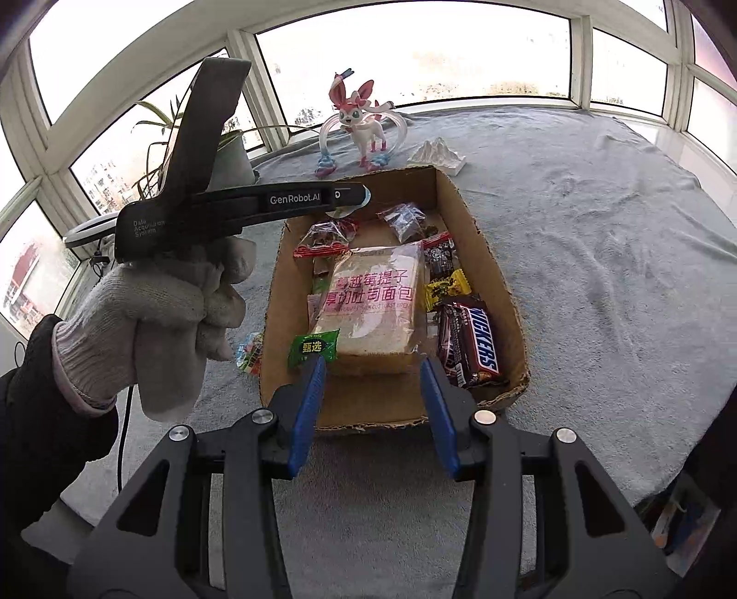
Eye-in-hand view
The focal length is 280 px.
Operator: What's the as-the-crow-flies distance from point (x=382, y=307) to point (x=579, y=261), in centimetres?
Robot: 22.7
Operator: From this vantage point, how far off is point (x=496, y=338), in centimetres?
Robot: 19.7
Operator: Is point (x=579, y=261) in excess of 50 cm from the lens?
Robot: No.
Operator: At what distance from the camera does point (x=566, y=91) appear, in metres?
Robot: 0.547
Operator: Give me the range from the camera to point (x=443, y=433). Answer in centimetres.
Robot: 7.7
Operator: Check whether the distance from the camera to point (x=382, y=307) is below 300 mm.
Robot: Yes.
